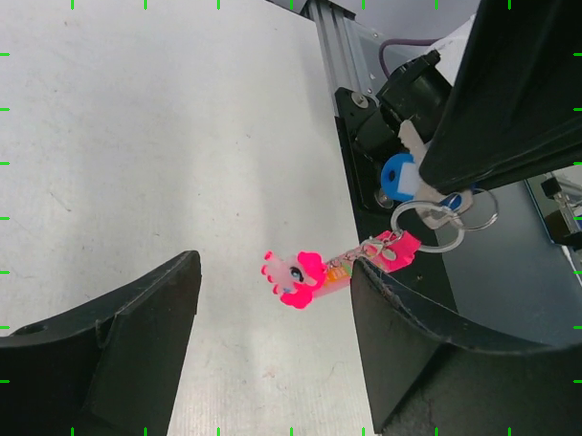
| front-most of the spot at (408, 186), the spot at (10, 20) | spot at (408, 186) |
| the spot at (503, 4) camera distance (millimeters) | 117 |
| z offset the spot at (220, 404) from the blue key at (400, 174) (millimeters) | 114 |
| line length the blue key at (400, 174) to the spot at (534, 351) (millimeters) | 131 |
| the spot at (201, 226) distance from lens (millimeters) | 338 |
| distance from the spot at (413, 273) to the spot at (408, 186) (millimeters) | 309 |
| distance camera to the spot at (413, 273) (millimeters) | 444 |
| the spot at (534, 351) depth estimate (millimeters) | 41 |
